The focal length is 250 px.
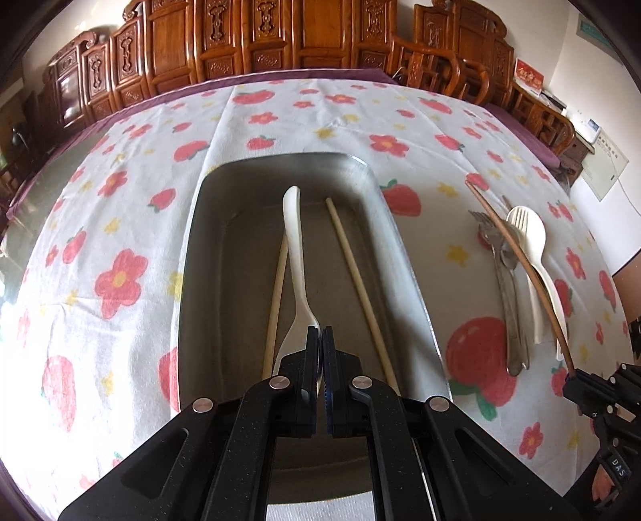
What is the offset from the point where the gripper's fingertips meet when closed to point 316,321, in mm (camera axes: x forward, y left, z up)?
(25, 2, 4)

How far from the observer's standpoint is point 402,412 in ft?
0.20

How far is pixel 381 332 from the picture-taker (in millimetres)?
162

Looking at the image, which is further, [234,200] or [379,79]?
[379,79]

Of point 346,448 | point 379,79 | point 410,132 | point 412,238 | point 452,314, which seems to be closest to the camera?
point 346,448

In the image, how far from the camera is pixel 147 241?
192 mm

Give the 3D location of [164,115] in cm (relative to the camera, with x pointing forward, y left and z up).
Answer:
(34.6, 31.5, 31.8)

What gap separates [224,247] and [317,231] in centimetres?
7.7

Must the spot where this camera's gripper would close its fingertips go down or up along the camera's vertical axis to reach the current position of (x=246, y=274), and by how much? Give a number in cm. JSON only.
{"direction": "up", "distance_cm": 3.3}

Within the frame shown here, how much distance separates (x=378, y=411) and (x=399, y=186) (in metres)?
0.23

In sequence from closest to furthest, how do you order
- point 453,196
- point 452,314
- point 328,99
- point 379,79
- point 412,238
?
point 452,314
point 412,238
point 453,196
point 328,99
point 379,79

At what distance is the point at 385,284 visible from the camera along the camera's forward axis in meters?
0.17

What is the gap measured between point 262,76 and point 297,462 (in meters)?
1.13

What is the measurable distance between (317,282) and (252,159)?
10.5 centimetres

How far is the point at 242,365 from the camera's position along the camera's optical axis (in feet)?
0.48

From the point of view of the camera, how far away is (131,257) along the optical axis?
183mm

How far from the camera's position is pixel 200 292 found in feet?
0.43

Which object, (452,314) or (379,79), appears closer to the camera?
(452,314)

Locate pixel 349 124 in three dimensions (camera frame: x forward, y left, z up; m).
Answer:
(0.308, -0.042, 0.214)

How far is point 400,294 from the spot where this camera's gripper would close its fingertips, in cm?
5.4

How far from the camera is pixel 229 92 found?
0.39 metres

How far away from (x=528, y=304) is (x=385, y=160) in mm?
225

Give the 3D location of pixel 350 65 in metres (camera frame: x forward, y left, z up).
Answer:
(0.834, -0.141, 0.960)

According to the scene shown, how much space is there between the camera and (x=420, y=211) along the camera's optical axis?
0.736ft

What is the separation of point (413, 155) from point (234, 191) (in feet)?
0.75

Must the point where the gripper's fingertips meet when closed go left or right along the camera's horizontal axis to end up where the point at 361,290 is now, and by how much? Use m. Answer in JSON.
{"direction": "right", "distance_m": 0.029}

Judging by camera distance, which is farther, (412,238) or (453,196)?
(453,196)
